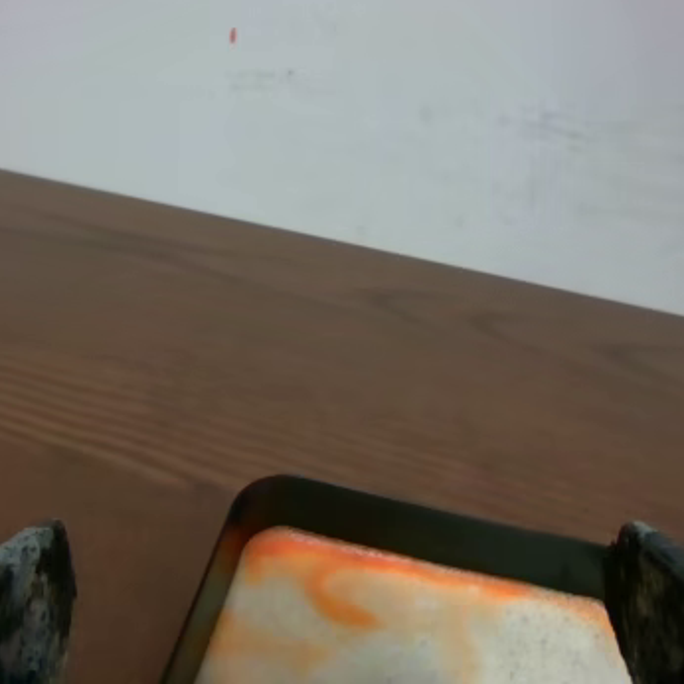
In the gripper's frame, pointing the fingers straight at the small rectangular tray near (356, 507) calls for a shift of 0.3 inches right and 5.4 inches down.
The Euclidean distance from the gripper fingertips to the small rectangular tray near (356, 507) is 8.4 inches.
